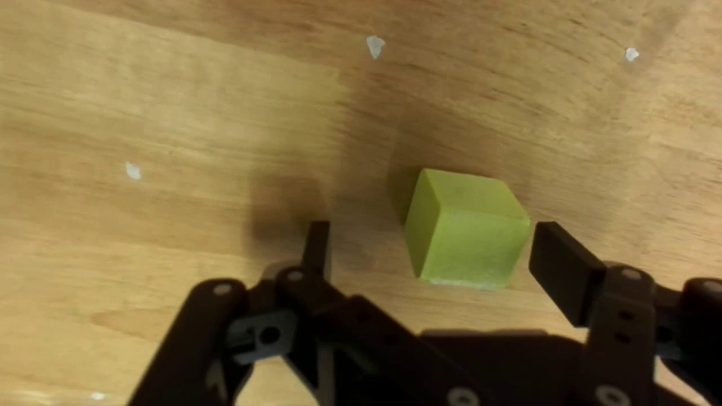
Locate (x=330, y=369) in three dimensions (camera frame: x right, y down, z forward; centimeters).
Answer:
(-0.8, 3.9, 9.9)

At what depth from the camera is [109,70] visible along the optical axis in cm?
12.9

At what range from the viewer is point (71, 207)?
0.473 ft

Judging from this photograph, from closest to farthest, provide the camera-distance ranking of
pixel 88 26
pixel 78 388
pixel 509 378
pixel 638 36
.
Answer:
pixel 509 378 → pixel 88 26 → pixel 638 36 → pixel 78 388

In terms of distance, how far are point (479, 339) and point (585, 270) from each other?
5.4 centimetres

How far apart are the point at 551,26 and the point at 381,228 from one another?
94 mm

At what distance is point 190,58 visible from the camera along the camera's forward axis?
13.1 cm

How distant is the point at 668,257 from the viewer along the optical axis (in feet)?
0.634

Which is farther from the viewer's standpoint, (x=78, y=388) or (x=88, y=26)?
(x=78, y=388)

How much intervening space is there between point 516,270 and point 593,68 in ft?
0.285

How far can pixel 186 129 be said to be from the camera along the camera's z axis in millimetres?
139

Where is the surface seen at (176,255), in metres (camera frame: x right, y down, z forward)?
(-0.071, 0.019, 0.157)

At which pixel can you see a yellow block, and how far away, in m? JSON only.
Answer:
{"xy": [477, 245], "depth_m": 0.139}

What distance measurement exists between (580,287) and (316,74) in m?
0.109

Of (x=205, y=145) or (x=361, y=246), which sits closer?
(x=205, y=145)

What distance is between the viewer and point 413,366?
0.075 metres

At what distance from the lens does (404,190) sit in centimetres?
16.0

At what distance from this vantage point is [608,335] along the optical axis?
8.6cm
